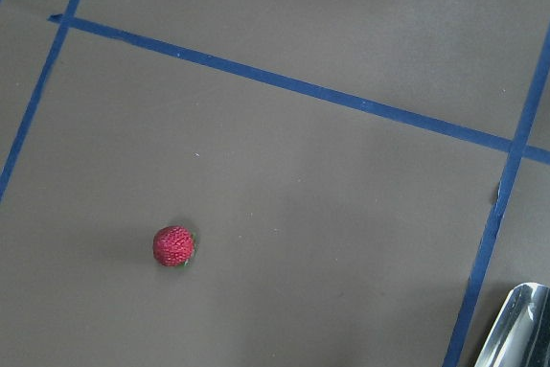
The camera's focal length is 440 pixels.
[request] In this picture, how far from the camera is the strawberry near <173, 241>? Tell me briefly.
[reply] From where the picture was taken, the strawberry near <173, 241> is about 0.34 m away.
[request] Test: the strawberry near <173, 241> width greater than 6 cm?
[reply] no
